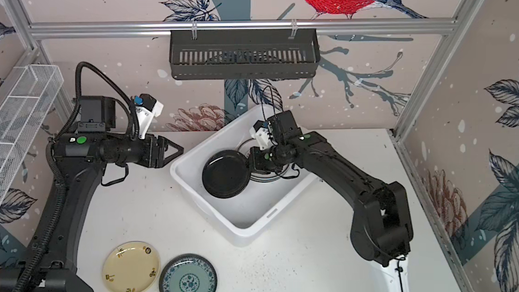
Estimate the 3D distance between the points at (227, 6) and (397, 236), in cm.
72.8
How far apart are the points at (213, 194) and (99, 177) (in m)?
0.457
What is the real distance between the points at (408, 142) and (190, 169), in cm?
83.6
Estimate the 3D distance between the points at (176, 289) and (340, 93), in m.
0.823
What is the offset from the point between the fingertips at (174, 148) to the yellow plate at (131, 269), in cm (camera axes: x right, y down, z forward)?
-13.5, 32.0, 12.7
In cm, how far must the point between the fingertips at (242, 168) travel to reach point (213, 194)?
11.4
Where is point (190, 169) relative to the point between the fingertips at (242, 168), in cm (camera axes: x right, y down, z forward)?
-15.3, 0.4, 1.5
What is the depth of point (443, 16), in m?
0.934
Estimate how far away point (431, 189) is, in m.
1.096
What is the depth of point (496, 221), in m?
0.820
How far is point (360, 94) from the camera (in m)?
1.149
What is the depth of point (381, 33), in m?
0.984
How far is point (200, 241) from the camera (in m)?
0.969
